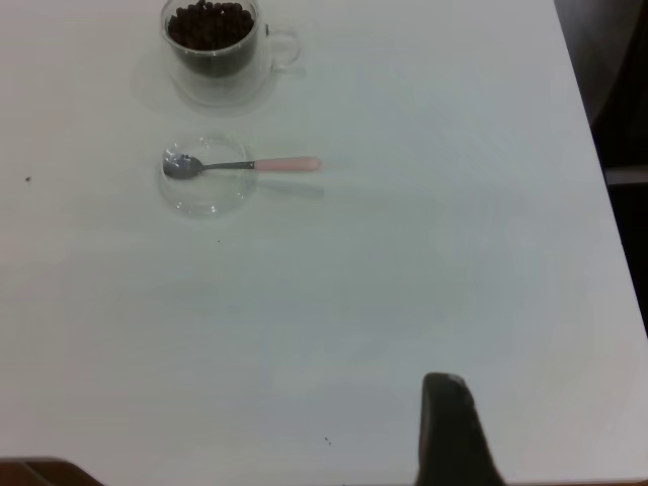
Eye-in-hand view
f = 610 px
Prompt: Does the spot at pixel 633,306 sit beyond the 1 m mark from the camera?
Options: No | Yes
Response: No

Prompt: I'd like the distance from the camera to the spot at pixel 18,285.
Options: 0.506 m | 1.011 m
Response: 0.506 m

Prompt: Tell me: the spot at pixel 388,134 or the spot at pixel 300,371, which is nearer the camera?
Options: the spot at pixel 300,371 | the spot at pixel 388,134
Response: the spot at pixel 300,371

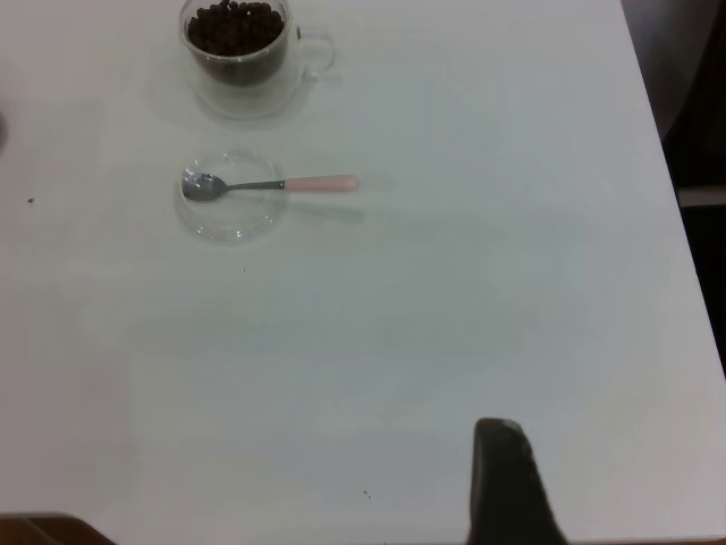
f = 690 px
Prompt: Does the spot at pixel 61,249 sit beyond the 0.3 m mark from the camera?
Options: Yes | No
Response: Yes

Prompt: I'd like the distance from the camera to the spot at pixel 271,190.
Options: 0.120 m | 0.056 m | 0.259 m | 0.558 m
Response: 0.558 m

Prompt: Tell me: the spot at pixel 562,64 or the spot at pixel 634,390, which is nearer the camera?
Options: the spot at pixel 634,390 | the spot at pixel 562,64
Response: the spot at pixel 634,390

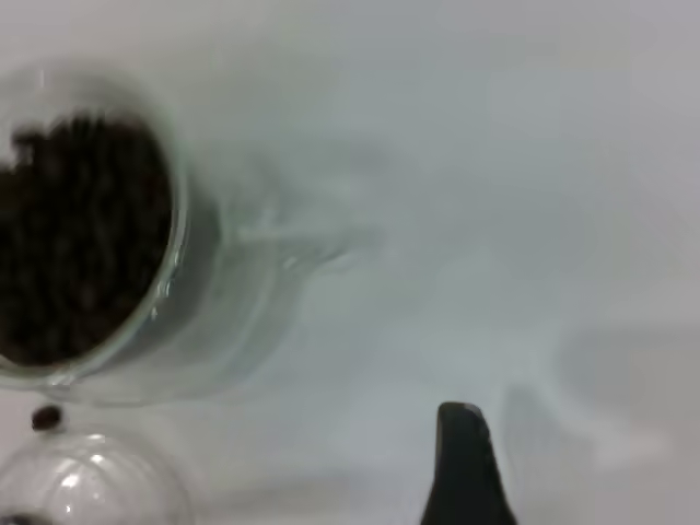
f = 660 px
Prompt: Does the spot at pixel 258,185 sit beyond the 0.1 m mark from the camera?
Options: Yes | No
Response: Yes

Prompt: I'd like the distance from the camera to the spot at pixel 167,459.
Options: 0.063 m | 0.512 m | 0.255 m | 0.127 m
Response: 0.255 m

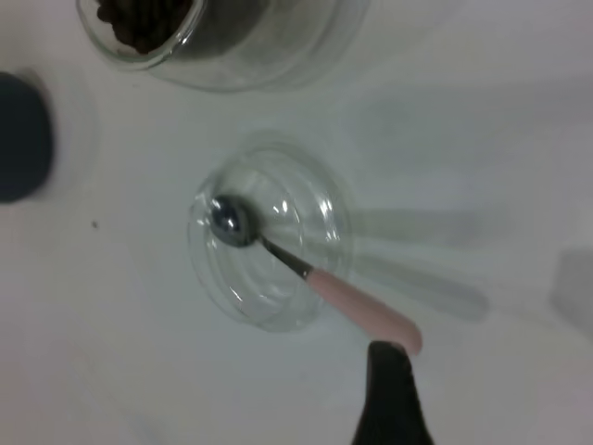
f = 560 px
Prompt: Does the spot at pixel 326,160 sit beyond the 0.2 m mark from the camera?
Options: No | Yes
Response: Yes

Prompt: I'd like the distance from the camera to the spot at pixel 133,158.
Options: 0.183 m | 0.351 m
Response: 0.351 m

